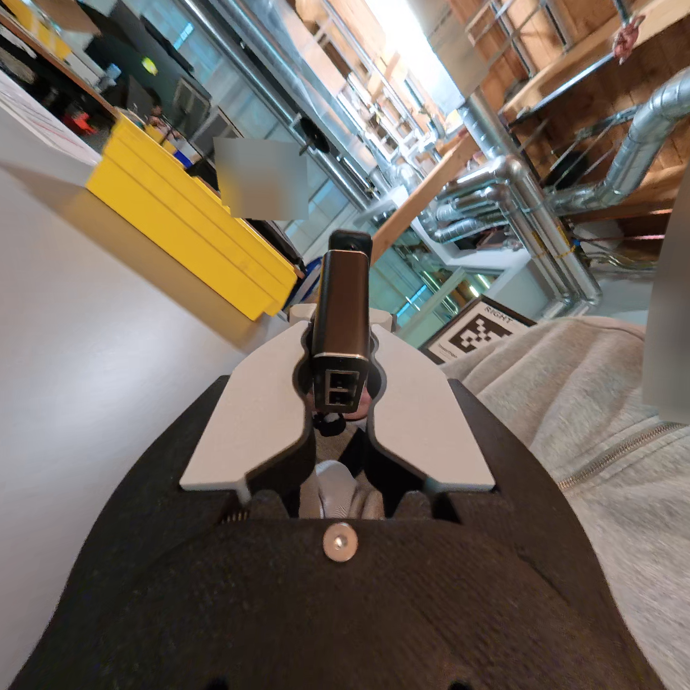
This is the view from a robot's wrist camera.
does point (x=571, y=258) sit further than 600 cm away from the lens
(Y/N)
N.
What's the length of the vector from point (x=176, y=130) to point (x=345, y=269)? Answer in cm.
280.1 cm.
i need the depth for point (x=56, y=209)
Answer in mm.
270 mm.
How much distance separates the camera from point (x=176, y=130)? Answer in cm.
211.7 cm.
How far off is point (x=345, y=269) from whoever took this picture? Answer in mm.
128 mm.
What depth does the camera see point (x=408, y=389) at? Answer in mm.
88 mm.
